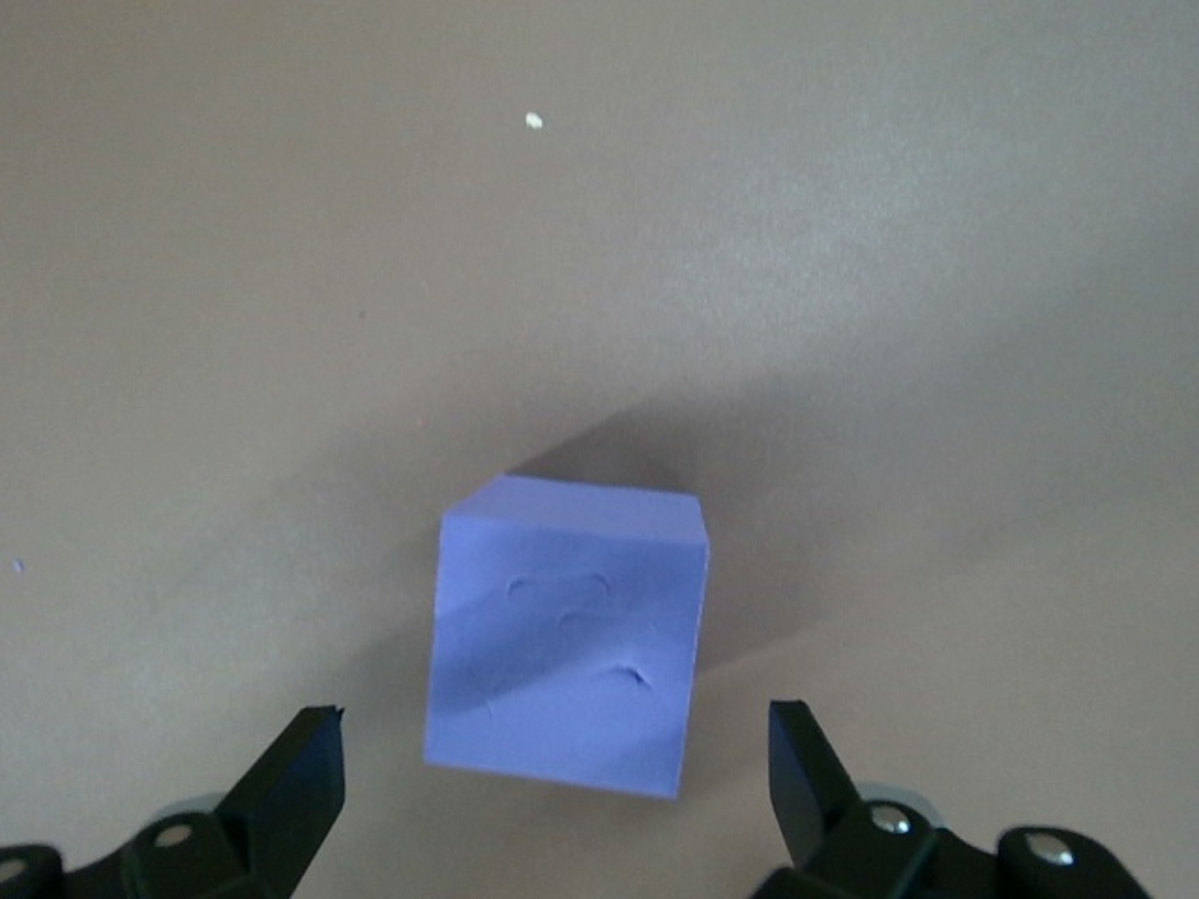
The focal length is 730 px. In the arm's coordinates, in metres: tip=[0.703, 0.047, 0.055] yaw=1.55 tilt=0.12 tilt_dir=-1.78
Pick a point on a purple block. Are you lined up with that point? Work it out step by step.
Purple block: pixel (572, 639)
Going straight down, the gripper lands at: (557, 712)
Offset right in the image ≈ 0.005 m
Offset up in the image ≈ 0.017 m
Image right, in the arm's axes = (cos(yaw), sin(yaw)) = (cos(1.55), sin(1.55)) = (0.021, 1.000)
Image up, in the arm's axes = (-sin(yaw), cos(yaw)) = (-1.000, 0.021)
Move = offset right * image right + offset up * image up = 0.005 * (0.021, 1.000) + 0.017 * (-1.000, 0.021) = (-0.017, 0.005) m
Goal = tip + move = (0.703, 0.047) + (-0.017, 0.005) = (0.686, 0.052) m
Distance to move = sqrt((-0.017)^2 + 0.005^2) = 0.018 m
Lined up (within 0.02 m)? 0.018 < 0.02, so yes
